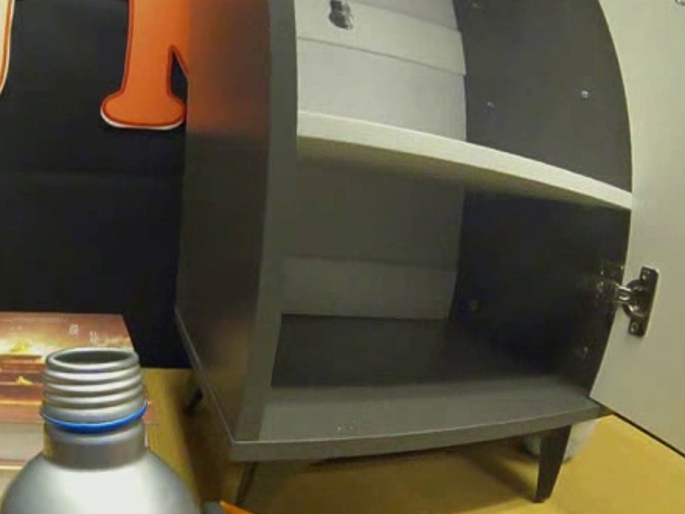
[request] Which is nearer to us in this shot, the spot at 33,177 or the grey cabinet @ 376,413? Answer in a sentence.
[reply] That would be the grey cabinet @ 376,413.
[request] So how far away from us is the spot at 196,83 in this picture? Tell me briefly.
[reply] Estimated at 19.2 in.
[request] Between the spot at 30,134 and the spot at 224,224, which is further from where the shot was taken? Answer in a sentence.
[reply] The spot at 30,134 is farther.
[request] How far is the spot at 230,2 from me, looking through this camera? Answer in a sentence.
[reply] The spot at 230,2 sits about 13.3 in away.
[request] camera to the spot at 457,496 distance pls
Tell me briefly.
[reply] 19.0 in from the camera.
[request] Where along the depth axis is the spot at 162,52, counting from the camera? Tell me briefly.
[reply] Depth: 24.2 in.
